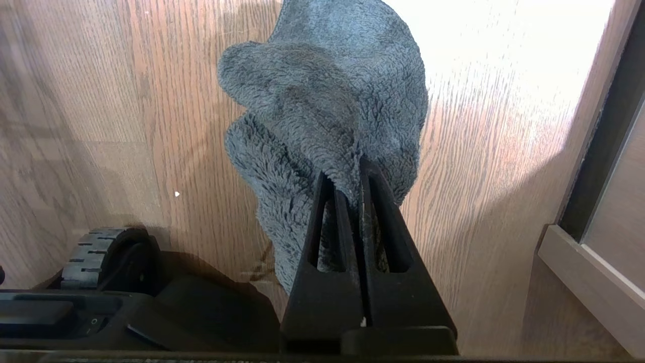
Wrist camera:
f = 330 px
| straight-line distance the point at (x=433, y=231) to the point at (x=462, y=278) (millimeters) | 112 |
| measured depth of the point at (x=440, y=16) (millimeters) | 408 |
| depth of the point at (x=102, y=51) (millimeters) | 433 |
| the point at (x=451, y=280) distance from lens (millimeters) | 573 |
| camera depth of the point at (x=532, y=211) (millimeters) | 508 |
